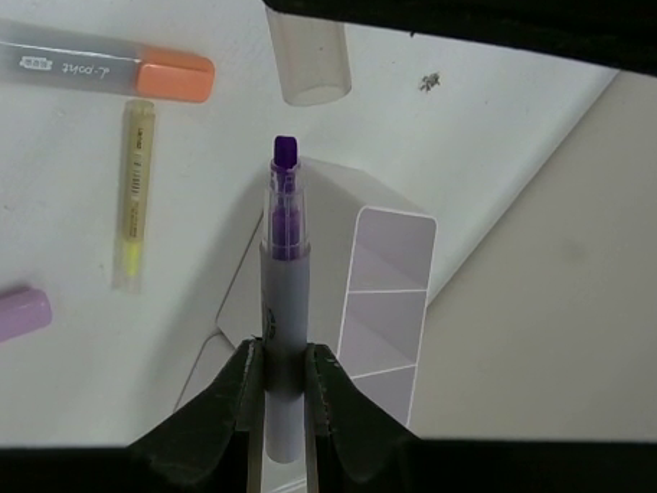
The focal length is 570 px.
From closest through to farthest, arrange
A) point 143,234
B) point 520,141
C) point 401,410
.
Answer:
point 143,234, point 401,410, point 520,141

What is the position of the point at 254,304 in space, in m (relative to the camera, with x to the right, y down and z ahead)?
(-0.051, 0.040, 0.388)

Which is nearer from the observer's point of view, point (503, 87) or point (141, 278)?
point (141, 278)

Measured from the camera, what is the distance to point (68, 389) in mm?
354

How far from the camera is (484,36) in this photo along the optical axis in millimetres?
76

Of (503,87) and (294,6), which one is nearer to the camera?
(294,6)

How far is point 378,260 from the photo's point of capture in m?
0.41

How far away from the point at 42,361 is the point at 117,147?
142mm

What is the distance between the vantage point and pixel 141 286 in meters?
0.35

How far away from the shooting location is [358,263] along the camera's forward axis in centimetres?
40.1

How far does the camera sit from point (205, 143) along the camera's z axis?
1.061ft

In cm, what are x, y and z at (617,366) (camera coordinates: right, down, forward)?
(27.0, 11.4, 54.7)

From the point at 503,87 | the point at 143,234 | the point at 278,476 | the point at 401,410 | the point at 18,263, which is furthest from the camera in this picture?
the point at 503,87

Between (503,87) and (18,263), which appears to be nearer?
(18,263)

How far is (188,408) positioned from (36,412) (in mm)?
312

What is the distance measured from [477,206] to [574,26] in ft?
1.77

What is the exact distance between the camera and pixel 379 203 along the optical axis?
14.08 inches

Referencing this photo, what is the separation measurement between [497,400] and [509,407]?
0.043 feet

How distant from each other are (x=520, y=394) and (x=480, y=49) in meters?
0.34

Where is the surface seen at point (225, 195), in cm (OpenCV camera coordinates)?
(-6.5, -3.2, 35.6)

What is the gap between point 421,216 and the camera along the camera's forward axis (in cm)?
39.0

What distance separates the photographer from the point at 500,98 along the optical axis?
1.674 feet

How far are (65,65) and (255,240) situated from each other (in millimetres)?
182
